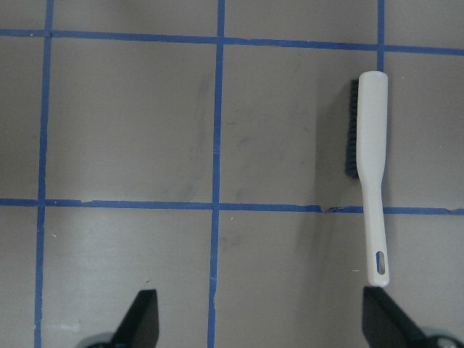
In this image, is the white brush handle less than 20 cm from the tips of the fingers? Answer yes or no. No.
